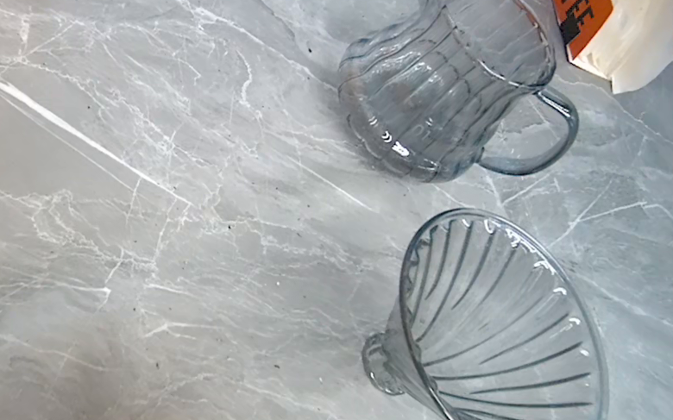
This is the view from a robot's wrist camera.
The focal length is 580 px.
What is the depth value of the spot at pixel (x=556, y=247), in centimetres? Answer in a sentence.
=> The estimated depth of the spot at pixel (x=556, y=247) from the camera is 48.5cm.
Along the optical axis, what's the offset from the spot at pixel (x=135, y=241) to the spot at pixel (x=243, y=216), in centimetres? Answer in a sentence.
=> Behind the spot at pixel (x=135, y=241), at a greater camera distance, sits the spot at pixel (x=243, y=216), by 4.6cm.
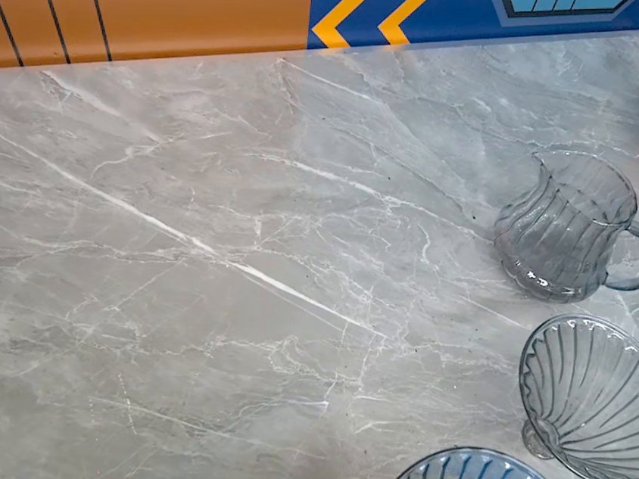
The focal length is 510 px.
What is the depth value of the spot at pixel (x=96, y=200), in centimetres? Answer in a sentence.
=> The estimated depth of the spot at pixel (x=96, y=200) from the camera is 44.2cm.
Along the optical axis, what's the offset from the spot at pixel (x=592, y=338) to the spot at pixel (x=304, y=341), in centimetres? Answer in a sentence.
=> Behind the spot at pixel (x=592, y=338), at a greater camera distance, sits the spot at pixel (x=304, y=341), by 6.3cm.
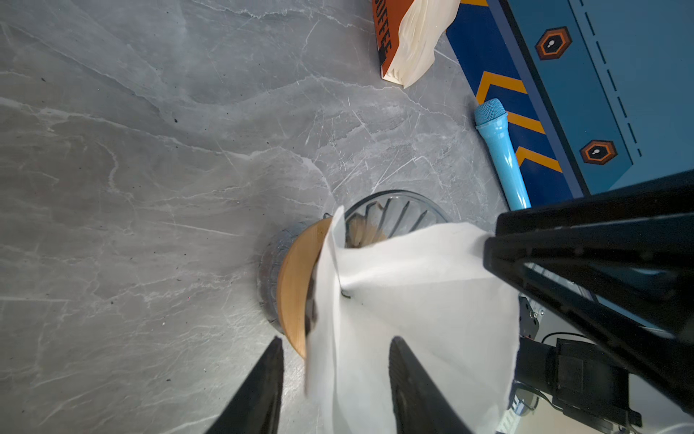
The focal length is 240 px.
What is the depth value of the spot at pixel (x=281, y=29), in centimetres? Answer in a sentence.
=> The estimated depth of the spot at pixel (x=281, y=29) from the camera is 29.3cm.
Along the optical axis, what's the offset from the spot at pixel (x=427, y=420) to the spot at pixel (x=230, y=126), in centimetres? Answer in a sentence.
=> Behind the spot at pixel (x=427, y=420), at a greater camera distance, sits the spot at pixel (x=230, y=126), by 19.3cm.
